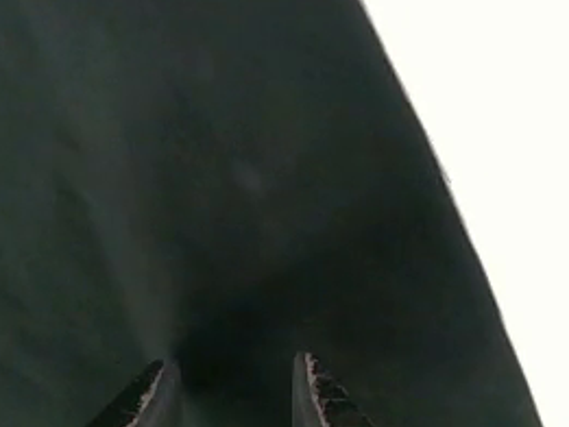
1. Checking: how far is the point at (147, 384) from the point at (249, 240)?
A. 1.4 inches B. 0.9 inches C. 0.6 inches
A
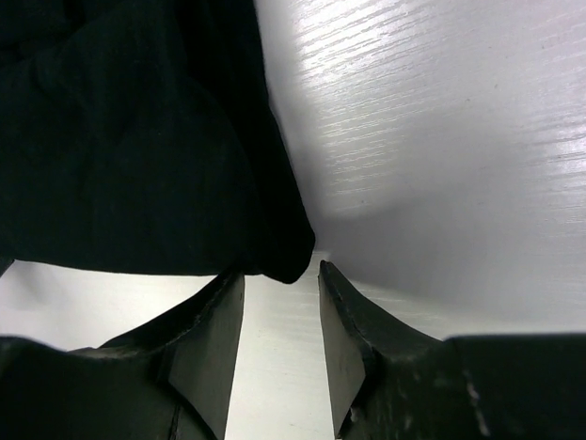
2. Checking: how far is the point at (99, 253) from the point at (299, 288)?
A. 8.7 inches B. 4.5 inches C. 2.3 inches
B
